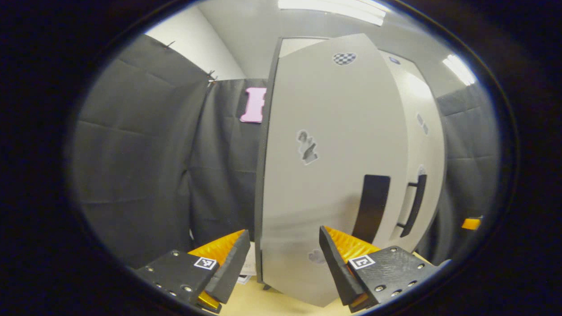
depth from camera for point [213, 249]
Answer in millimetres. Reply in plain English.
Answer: The camera sees point [213, 249] at a depth of 86mm.
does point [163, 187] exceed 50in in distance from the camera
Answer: no
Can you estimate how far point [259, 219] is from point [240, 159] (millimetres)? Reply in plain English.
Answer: The estimated distance from point [259, 219] to point [240, 159] is 622mm.
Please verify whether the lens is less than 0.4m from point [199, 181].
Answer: no
